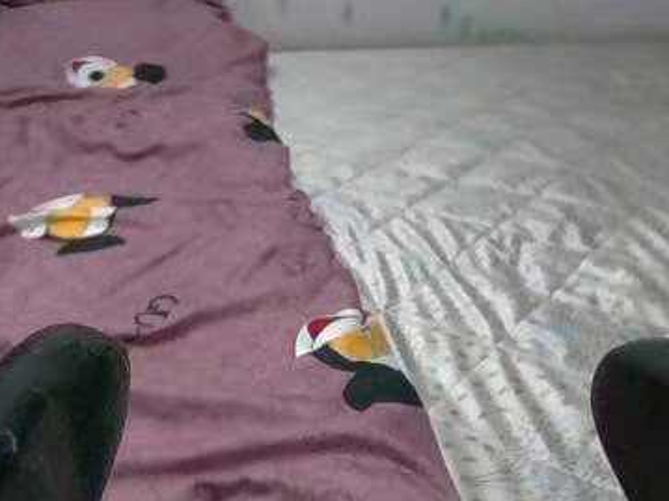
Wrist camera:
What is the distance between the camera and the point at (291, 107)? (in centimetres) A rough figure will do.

108 cm

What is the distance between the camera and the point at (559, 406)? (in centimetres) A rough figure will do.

48 cm

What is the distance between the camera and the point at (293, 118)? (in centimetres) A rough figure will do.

103 cm

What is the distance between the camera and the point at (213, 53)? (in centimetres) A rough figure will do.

115 cm

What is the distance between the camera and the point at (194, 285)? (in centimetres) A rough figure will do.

58 cm

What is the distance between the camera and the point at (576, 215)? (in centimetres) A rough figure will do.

75 cm

